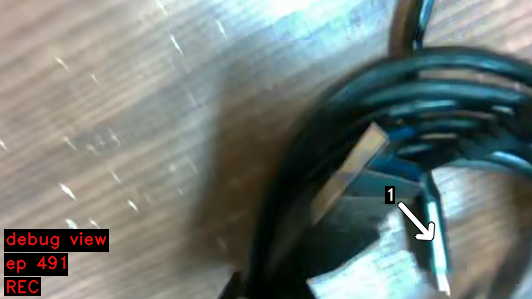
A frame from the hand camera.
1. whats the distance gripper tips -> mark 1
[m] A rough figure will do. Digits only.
0.05
